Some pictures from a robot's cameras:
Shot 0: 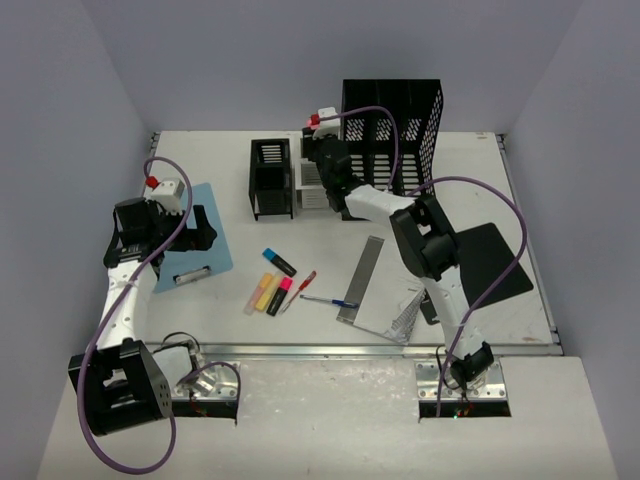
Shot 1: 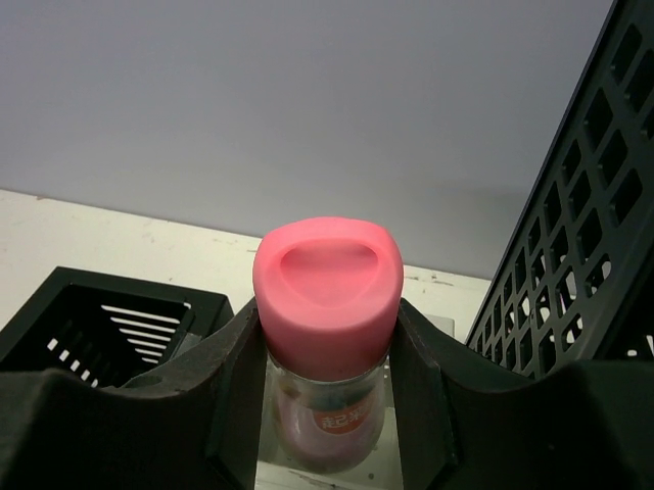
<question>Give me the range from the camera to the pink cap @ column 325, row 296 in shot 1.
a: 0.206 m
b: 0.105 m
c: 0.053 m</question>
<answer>b</answer>
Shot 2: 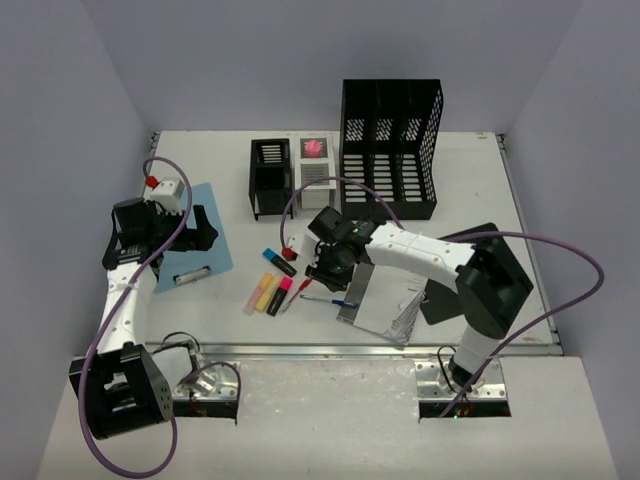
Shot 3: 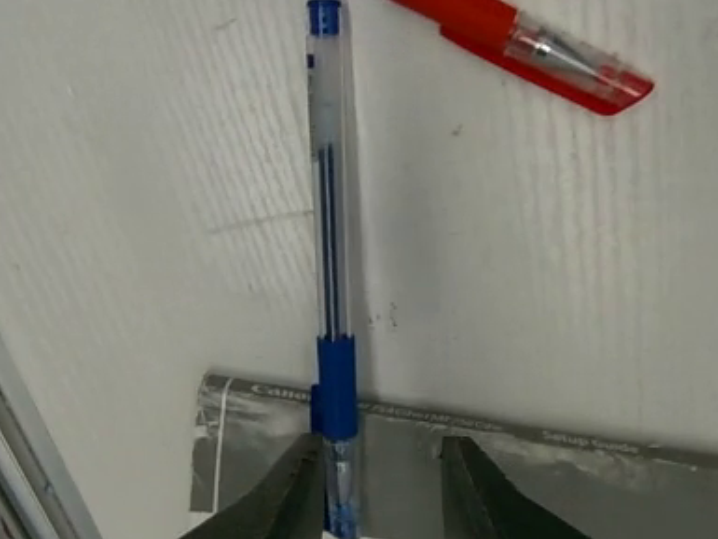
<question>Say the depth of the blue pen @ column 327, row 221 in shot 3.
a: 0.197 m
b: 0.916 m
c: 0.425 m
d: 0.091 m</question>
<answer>a</answer>
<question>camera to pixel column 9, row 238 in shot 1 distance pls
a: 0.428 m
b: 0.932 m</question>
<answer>a</answer>
